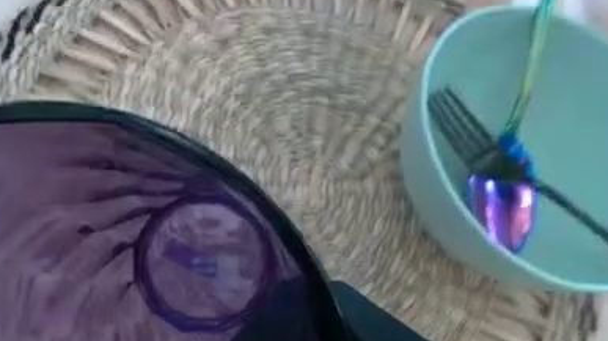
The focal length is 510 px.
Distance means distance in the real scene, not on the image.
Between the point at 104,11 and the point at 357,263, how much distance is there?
21.2 centimetres

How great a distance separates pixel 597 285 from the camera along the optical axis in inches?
9.82

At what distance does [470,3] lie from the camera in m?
0.40

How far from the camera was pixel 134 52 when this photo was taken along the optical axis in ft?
1.00

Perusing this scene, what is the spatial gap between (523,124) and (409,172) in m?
0.10

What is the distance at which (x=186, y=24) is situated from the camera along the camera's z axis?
322mm

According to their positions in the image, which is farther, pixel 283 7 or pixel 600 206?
pixel 283 7

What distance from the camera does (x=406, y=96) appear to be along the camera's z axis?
0.34 metres

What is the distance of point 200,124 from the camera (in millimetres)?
296

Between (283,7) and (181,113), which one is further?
(283,7)

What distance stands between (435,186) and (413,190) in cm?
2.4

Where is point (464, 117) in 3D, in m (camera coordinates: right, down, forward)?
(0.090, -0.030, 0.299)

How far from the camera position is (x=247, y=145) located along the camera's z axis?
0.30 metres

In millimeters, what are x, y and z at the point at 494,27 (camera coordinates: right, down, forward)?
(100, -75, 285)

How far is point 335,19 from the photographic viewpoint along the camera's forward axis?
1.170 feet

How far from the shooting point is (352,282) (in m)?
0.28

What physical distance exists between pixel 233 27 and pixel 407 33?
0.401ft

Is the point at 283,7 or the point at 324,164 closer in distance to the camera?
the point at 324,164

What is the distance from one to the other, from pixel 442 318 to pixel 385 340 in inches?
8.88

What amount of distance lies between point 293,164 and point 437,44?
0.10 metres

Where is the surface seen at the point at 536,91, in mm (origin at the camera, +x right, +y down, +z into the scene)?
(133, -44, 305)
